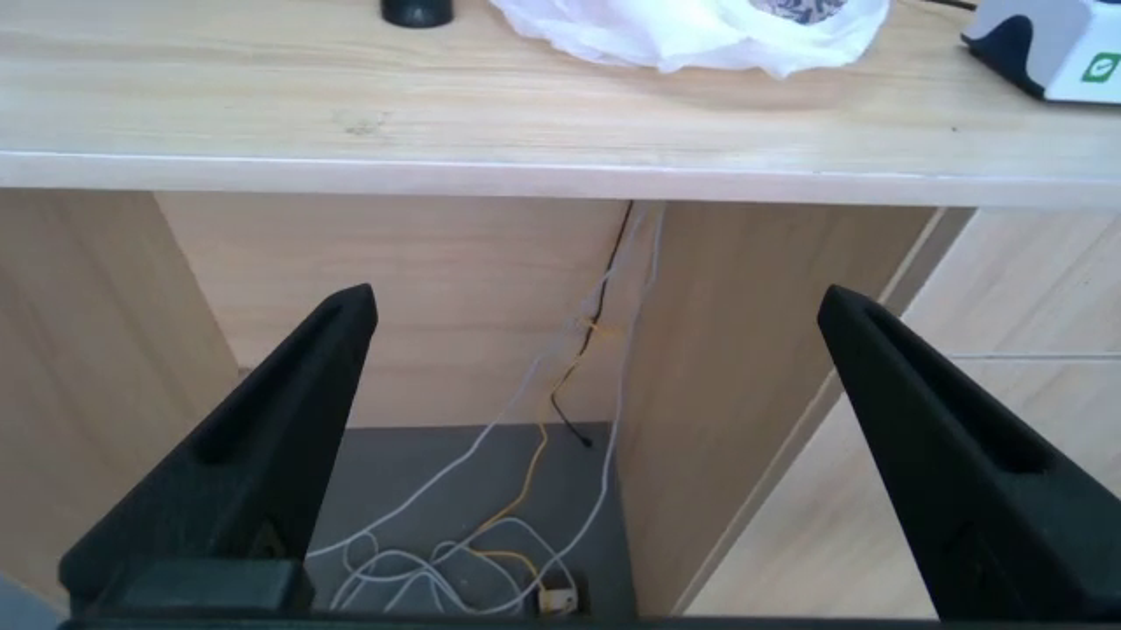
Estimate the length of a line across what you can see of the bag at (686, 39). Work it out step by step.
Actual span ≈ 20.1 cm
Edges: (545, 39), (871, 39)
Apparent span = 871 - 545 = 326 px
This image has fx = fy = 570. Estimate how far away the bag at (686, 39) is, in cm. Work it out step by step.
Depth = focal length × actual span / apparent span = 570 × 20.1 / 326 = 35.1 cm
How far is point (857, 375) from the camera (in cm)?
11.7
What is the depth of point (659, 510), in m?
0.903
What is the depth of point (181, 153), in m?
0.269
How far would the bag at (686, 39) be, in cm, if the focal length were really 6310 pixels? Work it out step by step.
Depth = focal length × actual span / apparent span = 6310 × 20.1 / 326 = 389.1 cm
